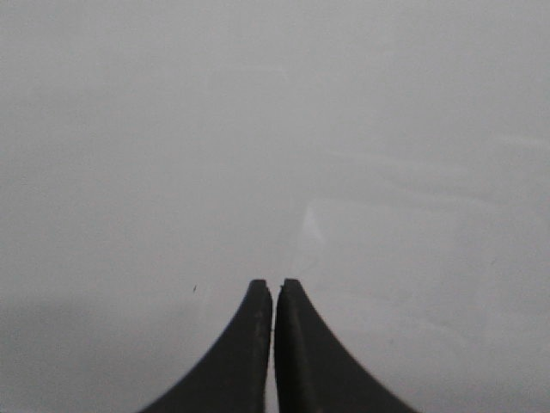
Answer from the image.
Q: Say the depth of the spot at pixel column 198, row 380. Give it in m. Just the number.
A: 0.069
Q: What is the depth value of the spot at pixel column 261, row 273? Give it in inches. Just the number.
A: 8.8
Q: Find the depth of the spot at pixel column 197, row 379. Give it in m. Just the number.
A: 0.069
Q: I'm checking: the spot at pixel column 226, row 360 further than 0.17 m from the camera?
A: No.
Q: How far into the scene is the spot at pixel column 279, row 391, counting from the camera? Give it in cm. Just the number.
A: 10.2
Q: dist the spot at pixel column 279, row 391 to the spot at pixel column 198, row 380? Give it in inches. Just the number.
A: 1.6
